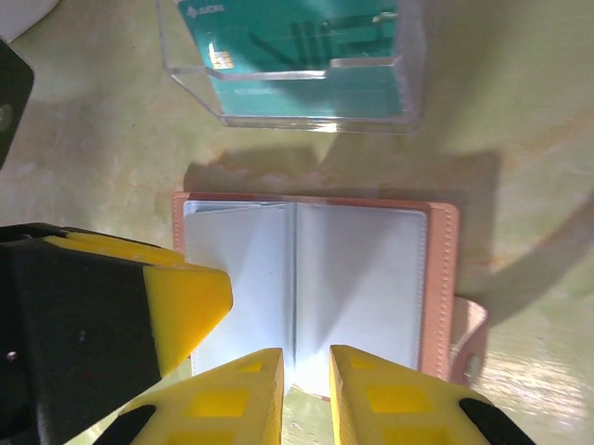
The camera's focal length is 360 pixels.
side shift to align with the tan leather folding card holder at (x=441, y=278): Right 61 mm.
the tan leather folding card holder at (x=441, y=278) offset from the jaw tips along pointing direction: 65 mm.
